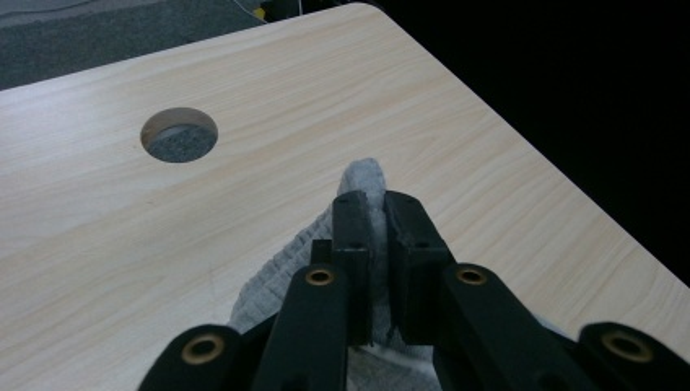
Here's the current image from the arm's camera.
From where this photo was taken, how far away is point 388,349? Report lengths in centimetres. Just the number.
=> 8.7
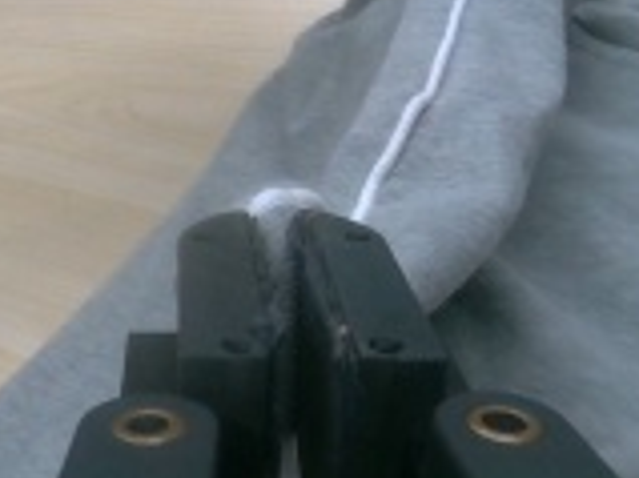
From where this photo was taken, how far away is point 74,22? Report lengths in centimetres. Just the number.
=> 47.9
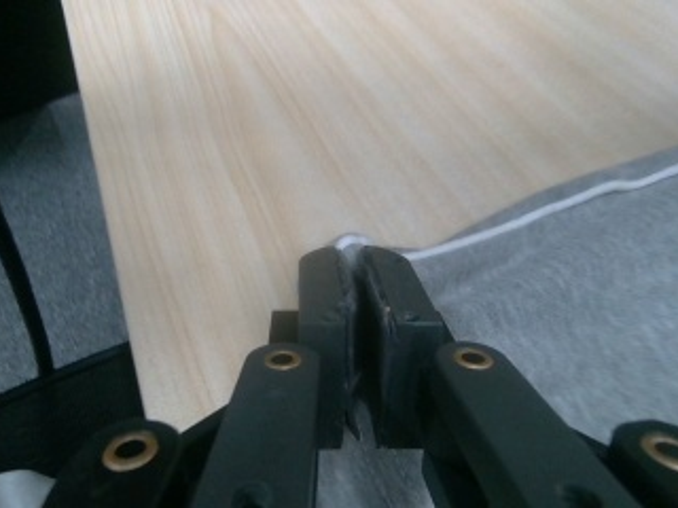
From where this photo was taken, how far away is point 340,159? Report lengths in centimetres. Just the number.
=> 17.0
